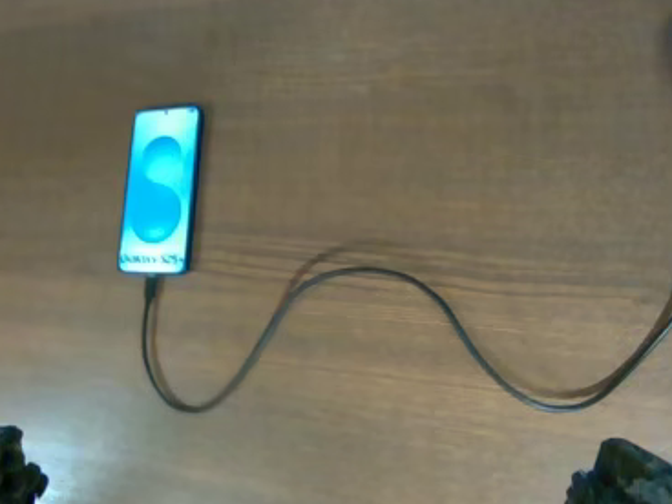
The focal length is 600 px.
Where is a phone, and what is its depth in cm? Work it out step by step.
Pixel: (168, 126)
Edge pixels: (153, 273), (167, 109)
Size in pixels = √((167 - 153)² + (273 - 109)²) = 165 px
Physical size ≈ 15.7 cm
Distance = focal length × physical size / size in pixels = 600 × 15.7 / 165 = 57.1 cm
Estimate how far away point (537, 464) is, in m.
0.421
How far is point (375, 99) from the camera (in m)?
0.510
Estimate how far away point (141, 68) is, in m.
0.600
